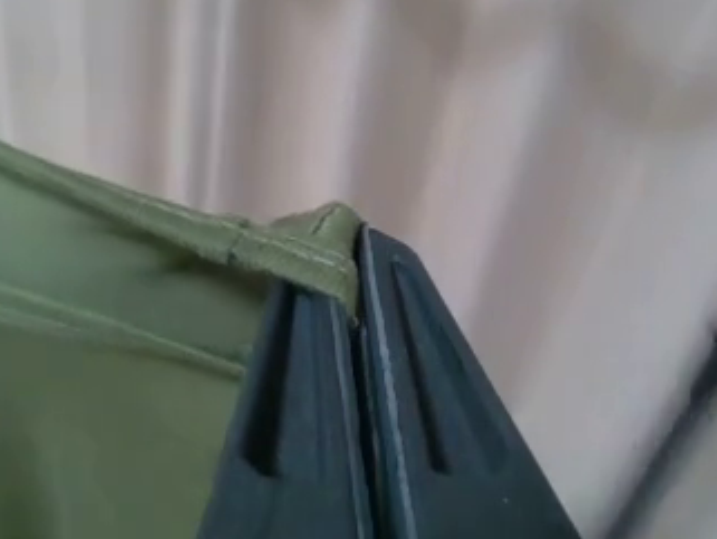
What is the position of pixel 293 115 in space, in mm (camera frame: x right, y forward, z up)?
(-76, 836, 178)

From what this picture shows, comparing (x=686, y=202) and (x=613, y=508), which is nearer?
(x=686, y=202)

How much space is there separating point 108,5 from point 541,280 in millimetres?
580

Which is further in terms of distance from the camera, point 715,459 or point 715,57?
point 715,459

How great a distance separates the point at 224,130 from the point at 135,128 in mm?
141

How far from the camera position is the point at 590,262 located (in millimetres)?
771

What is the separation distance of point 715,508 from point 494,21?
0.623 m

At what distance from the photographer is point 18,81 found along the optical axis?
3.151 feet

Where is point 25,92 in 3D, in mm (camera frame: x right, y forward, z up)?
(-463, 970, 246)

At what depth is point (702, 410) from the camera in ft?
2.707

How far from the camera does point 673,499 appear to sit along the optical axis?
0.899 m

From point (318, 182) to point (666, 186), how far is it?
14.75 inches

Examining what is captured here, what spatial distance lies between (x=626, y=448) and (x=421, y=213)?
1.216 feet

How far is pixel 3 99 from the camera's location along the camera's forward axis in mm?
970

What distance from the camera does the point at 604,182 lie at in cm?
72.7

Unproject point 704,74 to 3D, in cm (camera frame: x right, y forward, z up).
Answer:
(29.5, 65.0, 16.7)

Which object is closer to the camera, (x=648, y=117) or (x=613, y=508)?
(x=648, y=117)

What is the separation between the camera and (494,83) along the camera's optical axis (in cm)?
73.8

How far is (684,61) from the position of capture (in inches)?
25.62

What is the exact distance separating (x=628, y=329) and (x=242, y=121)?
482 mm

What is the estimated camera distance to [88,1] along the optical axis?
81.7cm
